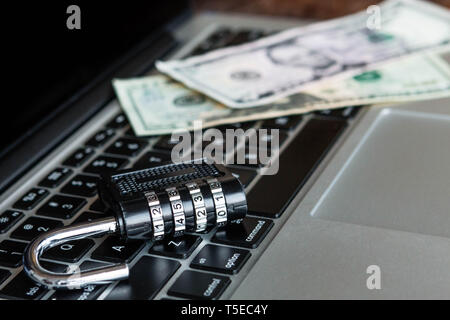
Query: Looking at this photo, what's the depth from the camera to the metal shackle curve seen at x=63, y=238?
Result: 38.2 cm
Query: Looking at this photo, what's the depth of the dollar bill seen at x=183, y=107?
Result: 50.1 cm
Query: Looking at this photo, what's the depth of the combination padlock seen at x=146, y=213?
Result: 38.4 cm
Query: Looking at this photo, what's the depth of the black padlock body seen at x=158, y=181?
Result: 39.7 cm
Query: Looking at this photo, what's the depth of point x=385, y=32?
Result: 56.5 cm
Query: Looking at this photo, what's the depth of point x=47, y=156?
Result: 45.9 cm
